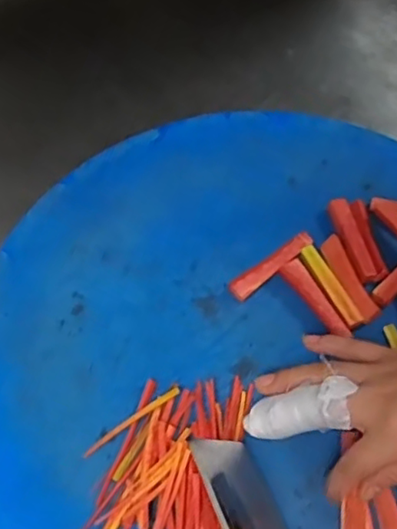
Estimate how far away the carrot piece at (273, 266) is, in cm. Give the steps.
Opposite edges: (232, 295), (306, 233)
Actual size ≈ 7.2 cm
Size in the image = √((306 − 232)² + (295 − 233)²) = 97 px
Focal length ≈ 610 px
Distance from the camera = focal length × actual size / size in the image = 610 × 7.2 / 97 = 45.3 cm
